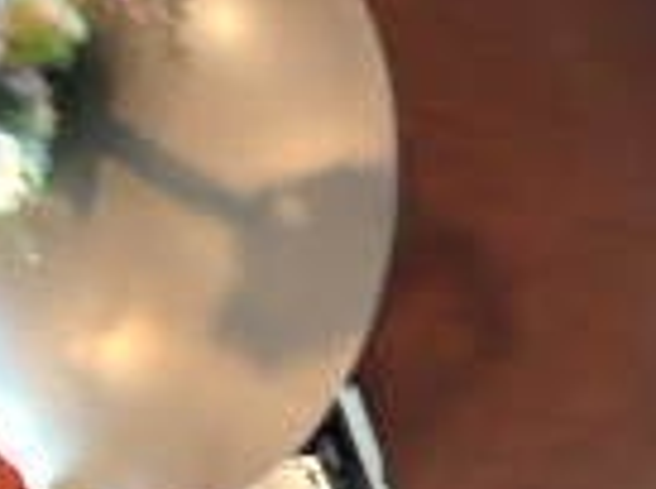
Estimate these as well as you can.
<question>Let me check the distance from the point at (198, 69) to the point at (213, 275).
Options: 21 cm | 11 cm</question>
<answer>21 cm</answer>
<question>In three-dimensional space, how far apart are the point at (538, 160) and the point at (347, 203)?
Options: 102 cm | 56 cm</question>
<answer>102 cm</answer>
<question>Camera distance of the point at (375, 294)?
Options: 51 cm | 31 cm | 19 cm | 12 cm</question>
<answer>31 cm</answer>
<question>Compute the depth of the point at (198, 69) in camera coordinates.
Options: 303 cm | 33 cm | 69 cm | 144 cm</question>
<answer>33 cm</answer>
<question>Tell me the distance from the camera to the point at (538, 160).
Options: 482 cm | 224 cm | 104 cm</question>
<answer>104 cm</answer>
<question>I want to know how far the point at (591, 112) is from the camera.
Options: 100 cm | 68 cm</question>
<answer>100 cm</answer>
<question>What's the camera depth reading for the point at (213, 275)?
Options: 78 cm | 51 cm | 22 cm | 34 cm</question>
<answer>34 cm</answer>
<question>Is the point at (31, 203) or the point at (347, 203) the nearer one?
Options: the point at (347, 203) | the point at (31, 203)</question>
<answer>the point at (347, 203)</answer>
